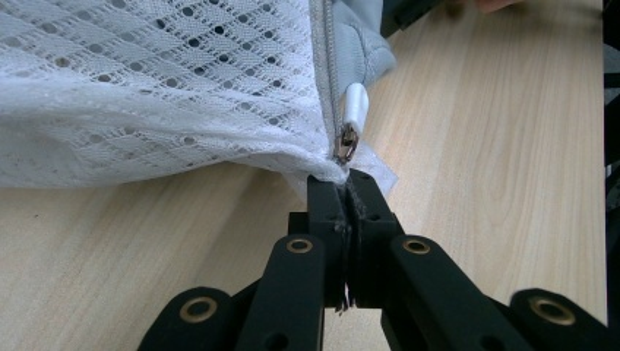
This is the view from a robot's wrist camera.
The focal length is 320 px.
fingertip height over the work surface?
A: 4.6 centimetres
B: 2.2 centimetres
B
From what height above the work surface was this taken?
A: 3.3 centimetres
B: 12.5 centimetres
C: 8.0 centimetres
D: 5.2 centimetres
B
